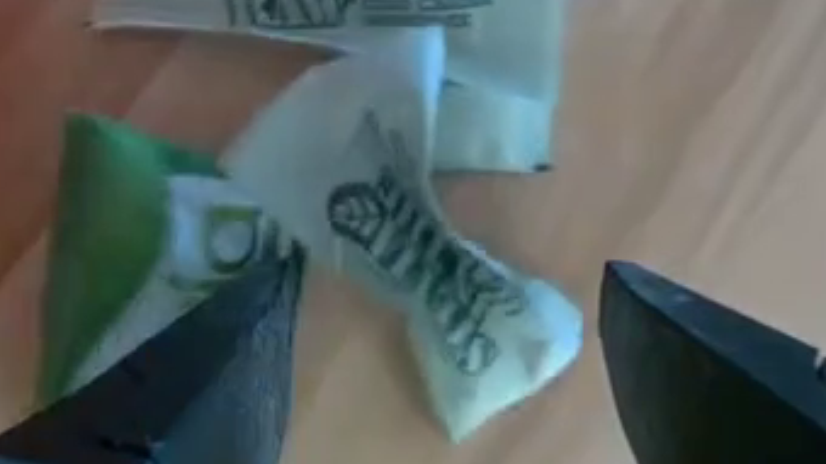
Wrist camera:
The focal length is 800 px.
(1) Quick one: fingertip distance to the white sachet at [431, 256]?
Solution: 6 mm, roughly.
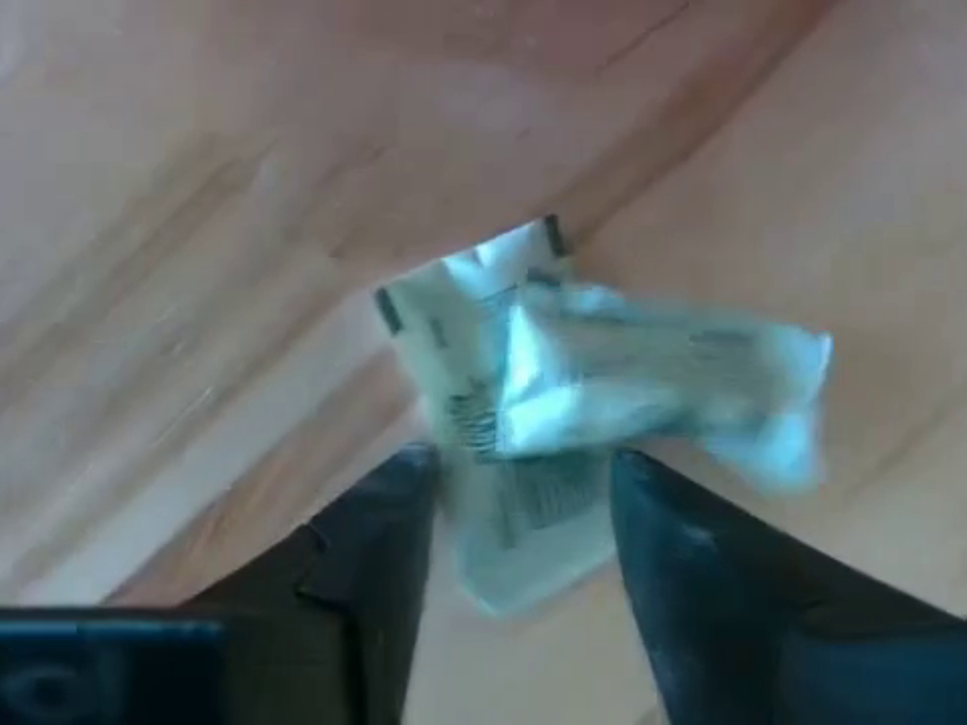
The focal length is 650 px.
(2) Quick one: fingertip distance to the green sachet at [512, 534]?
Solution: 12 mm, roughly.
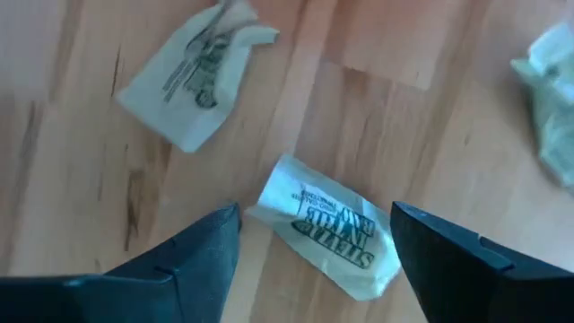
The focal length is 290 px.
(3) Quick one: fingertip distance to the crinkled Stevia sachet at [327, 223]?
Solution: 8 mm, roughly.
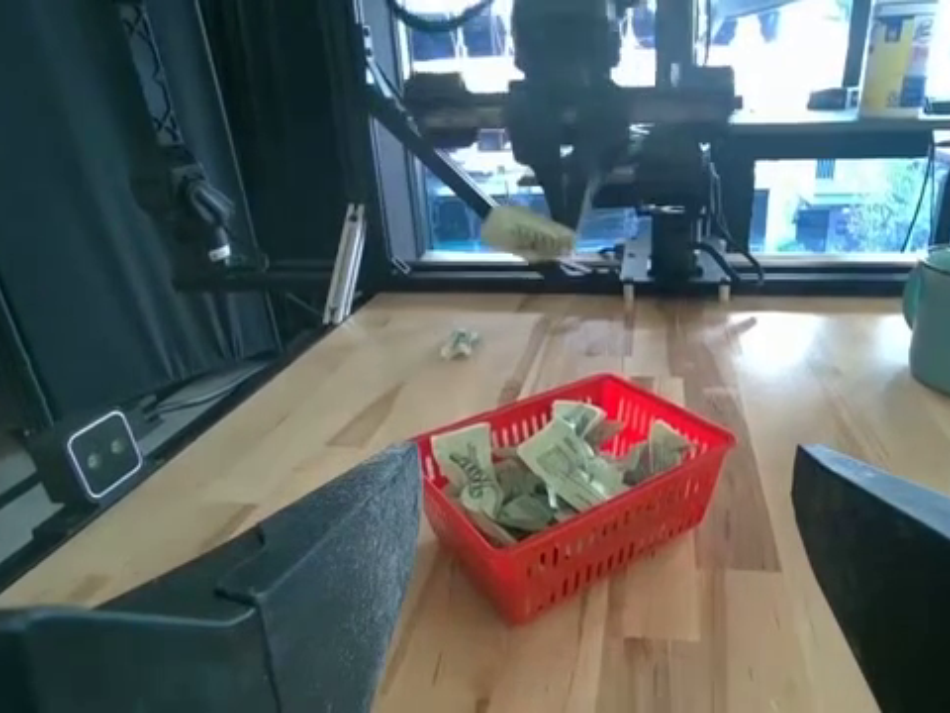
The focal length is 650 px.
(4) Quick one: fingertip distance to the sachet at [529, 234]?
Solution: 293 mm, roughly.
